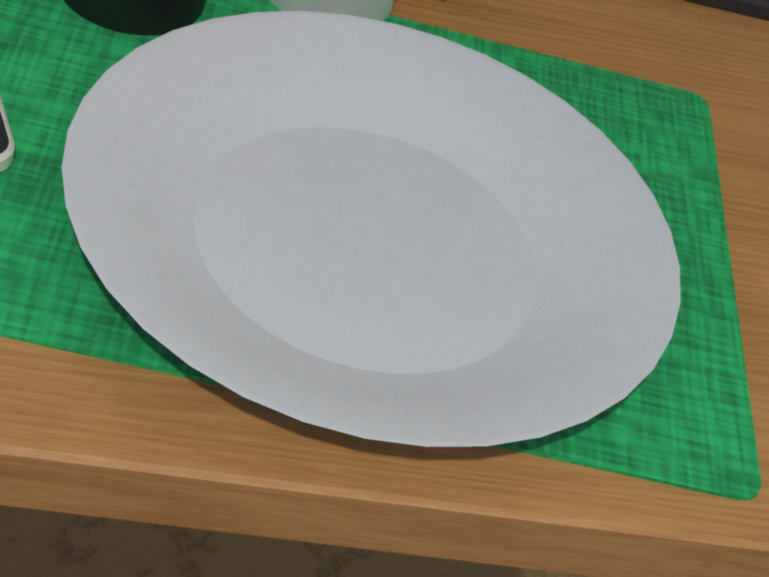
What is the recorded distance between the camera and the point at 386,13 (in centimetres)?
66.3

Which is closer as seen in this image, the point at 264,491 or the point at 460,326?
the point at 264,491

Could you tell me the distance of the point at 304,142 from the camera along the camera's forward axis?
587 mm

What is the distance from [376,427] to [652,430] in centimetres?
11.1

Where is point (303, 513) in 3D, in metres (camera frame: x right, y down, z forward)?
(-0.025, 0.070, 0.486)

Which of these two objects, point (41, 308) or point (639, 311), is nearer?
point (41, 308)

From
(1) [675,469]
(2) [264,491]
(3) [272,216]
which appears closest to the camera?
(2) [264,491]

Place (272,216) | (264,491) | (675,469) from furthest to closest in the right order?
(272,216) > (675,469) > (264,491)

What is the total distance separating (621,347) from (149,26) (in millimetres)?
228

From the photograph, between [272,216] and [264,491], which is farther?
[272,216]

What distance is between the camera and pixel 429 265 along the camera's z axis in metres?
0.555

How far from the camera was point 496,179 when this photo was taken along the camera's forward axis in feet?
1.957

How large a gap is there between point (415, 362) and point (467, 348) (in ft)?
0.069

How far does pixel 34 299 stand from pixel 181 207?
6.6 cm

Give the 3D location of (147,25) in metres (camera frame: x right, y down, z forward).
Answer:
(-0.093, -0.103, 0.613)

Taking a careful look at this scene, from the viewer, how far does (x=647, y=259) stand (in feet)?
1.843

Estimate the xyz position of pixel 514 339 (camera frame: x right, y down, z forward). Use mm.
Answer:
(45, 17, 539)

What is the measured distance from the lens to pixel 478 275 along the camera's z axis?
55.8 cm

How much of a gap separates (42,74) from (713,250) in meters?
0.265

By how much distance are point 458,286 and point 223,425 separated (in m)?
0.109

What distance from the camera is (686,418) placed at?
0.538 meters

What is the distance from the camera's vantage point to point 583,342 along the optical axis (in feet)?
1.751

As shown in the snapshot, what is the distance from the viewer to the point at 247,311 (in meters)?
0.517
